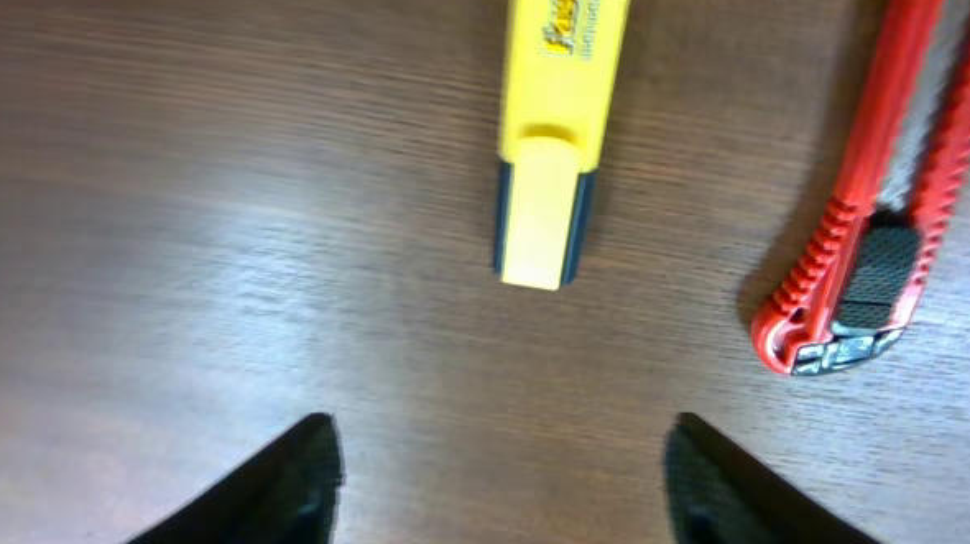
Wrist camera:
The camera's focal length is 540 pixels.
**Would the hand remain short of the red utility knife near (831, 321) following a 11 cm forward move along its axis? True or false?**
false

**Determine whether the red utility knife near (831, 321) is positioned to the right of the gripper in the frame. True or false?**
true

